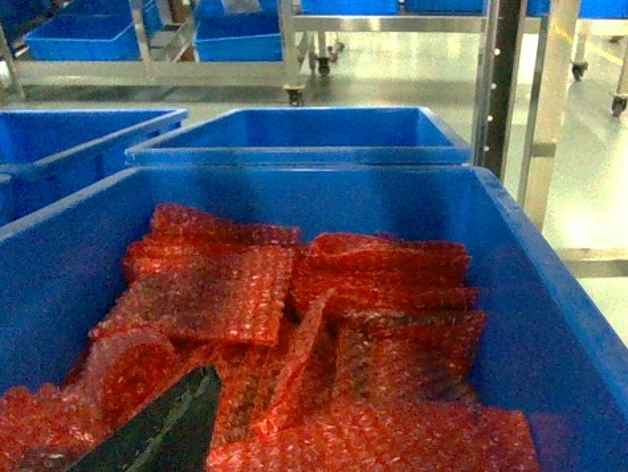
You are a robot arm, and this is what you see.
### Does the TCP fall short of the big blue bin at (37, 281) after 400 millimeters along its heading?
no

### does the gripper need to shift left to line up with the big blue bin at (37, 281)
yes

